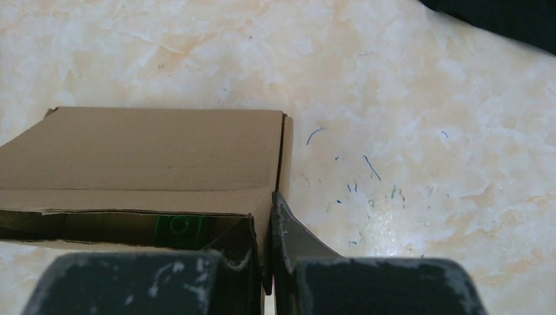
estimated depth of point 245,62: 25.6 cm
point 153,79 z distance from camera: 26.1 cm
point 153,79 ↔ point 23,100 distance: 13.0 cm
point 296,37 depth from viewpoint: 25.5 cm
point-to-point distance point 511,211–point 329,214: 14.0 cm
